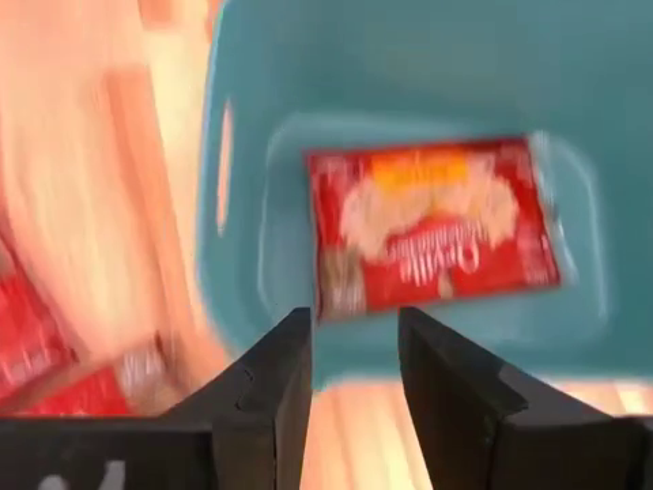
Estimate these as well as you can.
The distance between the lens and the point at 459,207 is 282mm.
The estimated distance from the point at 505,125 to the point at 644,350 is 161mm.
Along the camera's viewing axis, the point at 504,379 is 69mm out.
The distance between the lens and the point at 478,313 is 283mm.
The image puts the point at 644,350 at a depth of 254mm.
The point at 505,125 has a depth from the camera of 302mm.
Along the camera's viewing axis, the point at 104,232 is 262mm out.
